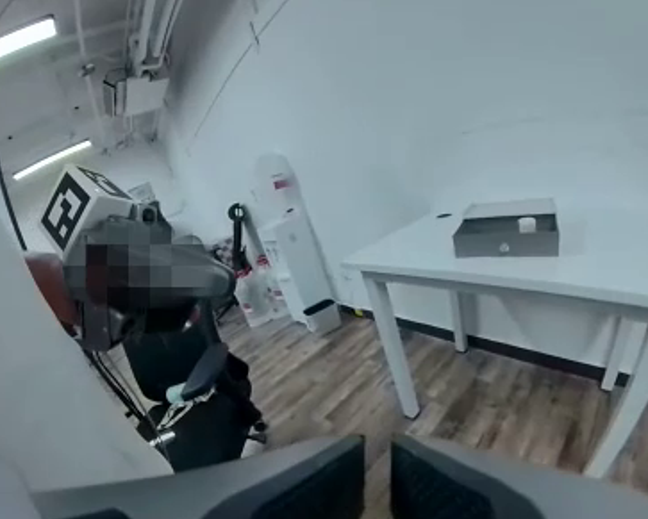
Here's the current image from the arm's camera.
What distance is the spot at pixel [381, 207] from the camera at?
54.7in
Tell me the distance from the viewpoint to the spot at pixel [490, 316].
42.7in
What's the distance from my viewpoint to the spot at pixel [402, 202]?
50.0in
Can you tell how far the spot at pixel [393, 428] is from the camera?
38.1in
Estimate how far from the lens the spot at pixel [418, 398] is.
42.1in
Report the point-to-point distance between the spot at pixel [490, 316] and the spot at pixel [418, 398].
20.5in
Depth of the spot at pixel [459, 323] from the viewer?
46.1in
